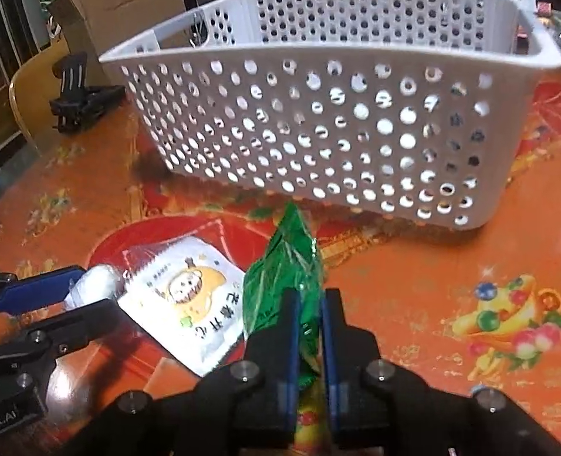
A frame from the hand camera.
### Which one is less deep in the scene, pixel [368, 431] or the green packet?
Pixel [368, 431] is closest.

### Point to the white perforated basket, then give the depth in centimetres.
[324, 107], 17 centimetres

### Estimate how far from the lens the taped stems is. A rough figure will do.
I don't see the taped stems anywhere in the frame.

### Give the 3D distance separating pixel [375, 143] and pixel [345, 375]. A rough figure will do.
Around 13 centimetres.

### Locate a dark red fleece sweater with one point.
The camera can't see the dark red fleece sweater from here.

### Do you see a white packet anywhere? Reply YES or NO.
YES

